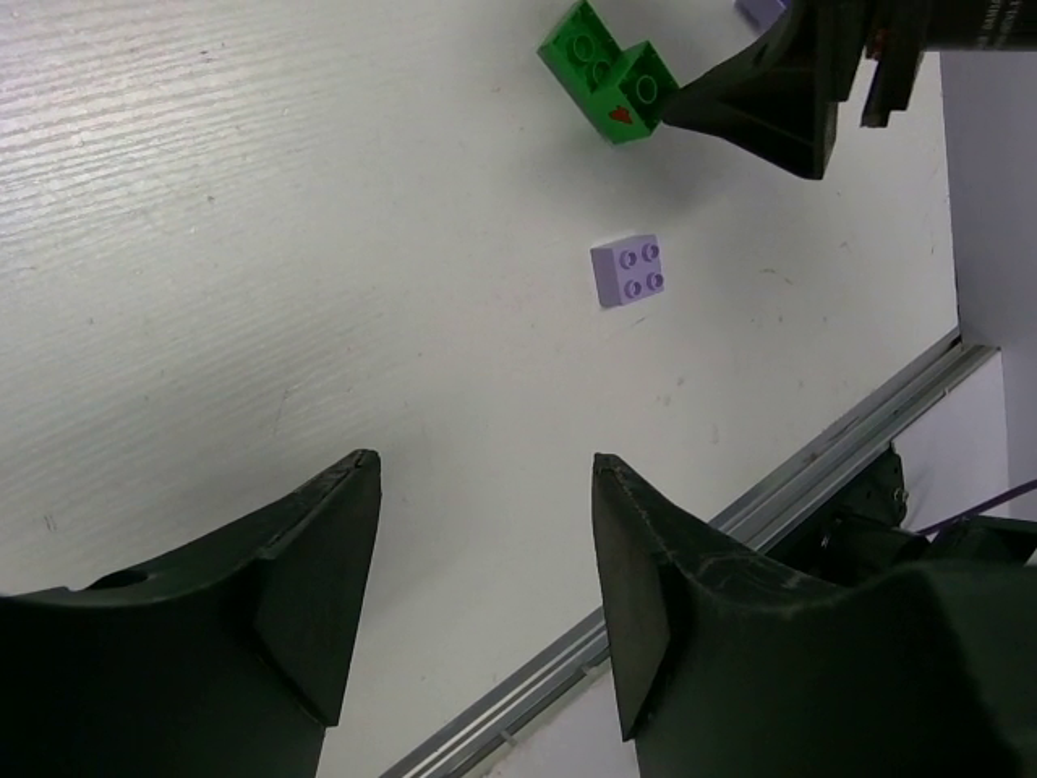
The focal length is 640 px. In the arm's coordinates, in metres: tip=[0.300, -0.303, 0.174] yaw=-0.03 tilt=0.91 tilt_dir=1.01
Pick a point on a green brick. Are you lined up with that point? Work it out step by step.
Green brick: at (621, 89)
Where the gripper would land if lowered vertically: (302, 393)
Offset right in the image ≈ 0.150 m
Offset up in the image ≈ 0.145 m
Image right, in the arm's axes = (cos(yaw), sin(yaw)) = (cos(-0.03), sin(-0.03)) = (1.000, -0.030)
Image up, in the arm's axes = (-sin(yaw), cos(yaw)) = (0.030, 1.000)
Move = offset right × image right + offset up × image up = 0.150 × (1.000, -0.030) + 0.145 × (0.030, 1.000) = (0.154, 0.140) m
Goal = tip + move = (0.300, -0.303) + (0.154, 0.140) = (0.454, -0.163) m
Distance to move = √(0.154² + 0.140²) = 0.208 m
Lined up (within 0.02 m)? 0.208 ≥ 0.02, so no
